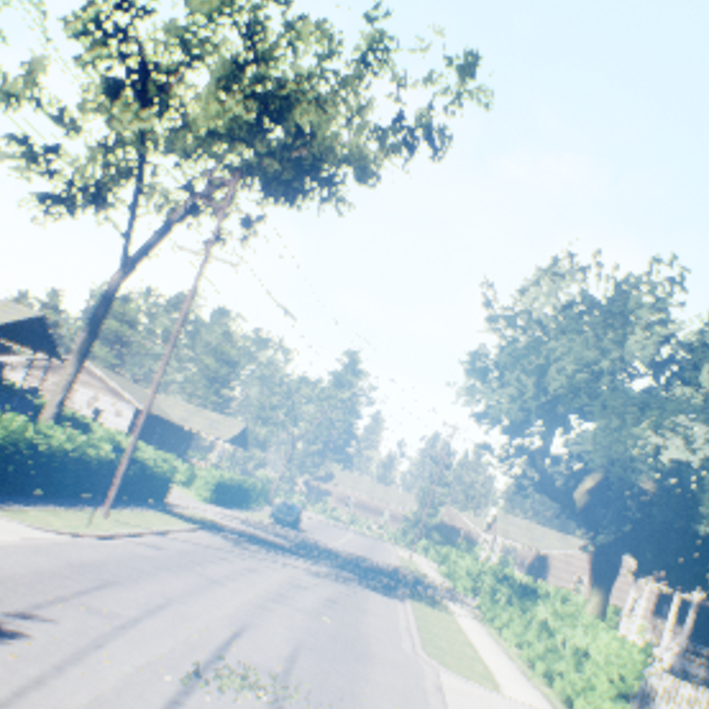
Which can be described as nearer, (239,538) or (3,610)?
(3,610)

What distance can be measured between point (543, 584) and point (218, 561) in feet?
133

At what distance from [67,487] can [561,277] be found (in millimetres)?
18160

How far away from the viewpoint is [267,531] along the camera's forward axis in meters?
45.3

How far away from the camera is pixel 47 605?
508 inches

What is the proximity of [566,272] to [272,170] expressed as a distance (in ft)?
32.9

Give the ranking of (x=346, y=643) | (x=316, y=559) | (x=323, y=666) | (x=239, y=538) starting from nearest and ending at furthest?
(x=323, y=666), (x=346, y=643), (x=239, y=538), (x=316, y=559)

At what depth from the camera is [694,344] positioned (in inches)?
1039

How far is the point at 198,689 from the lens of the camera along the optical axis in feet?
36.1

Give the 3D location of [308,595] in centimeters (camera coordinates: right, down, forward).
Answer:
(-132, 739, 2453)

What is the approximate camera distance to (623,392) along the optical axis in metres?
20.0

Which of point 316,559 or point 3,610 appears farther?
point 316,559

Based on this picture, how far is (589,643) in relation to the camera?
19.4 m

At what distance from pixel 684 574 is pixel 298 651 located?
1629 cm

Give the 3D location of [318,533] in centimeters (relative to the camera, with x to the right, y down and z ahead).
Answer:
(-249, 1374, 6118)

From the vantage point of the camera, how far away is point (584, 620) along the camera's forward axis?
68.3 ft

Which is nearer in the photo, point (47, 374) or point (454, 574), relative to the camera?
point (454, 574)

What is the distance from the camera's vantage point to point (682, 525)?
24152 millimetres

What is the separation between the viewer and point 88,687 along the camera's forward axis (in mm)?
9678

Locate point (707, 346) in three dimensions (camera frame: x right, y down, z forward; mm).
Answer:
(12406, -166, 27907)

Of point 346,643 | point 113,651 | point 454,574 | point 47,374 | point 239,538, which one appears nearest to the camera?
point 113,651

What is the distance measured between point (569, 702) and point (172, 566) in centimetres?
1064

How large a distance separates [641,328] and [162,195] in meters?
18.1
